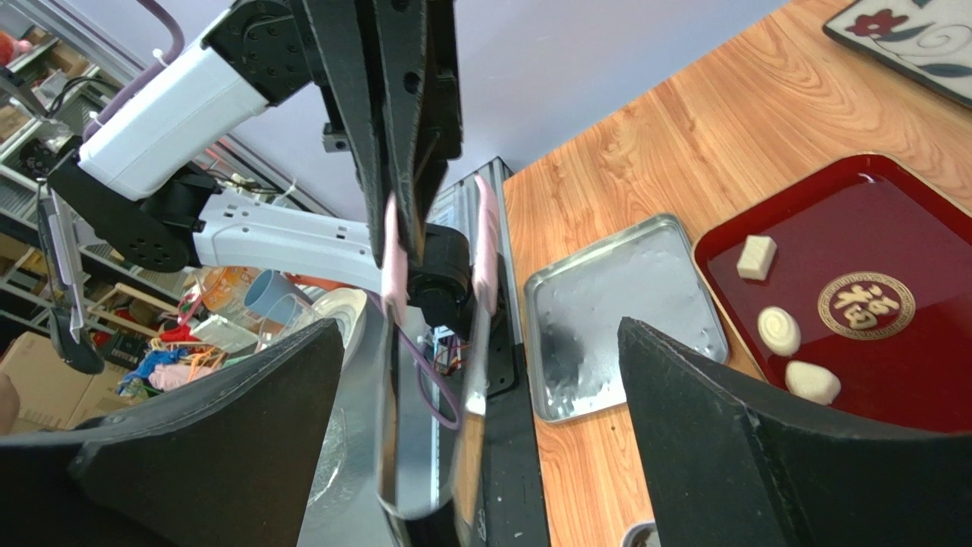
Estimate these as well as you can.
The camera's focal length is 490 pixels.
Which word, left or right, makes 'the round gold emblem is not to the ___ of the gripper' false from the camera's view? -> Right
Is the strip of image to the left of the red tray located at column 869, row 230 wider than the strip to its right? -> Yes
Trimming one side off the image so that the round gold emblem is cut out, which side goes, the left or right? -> Right
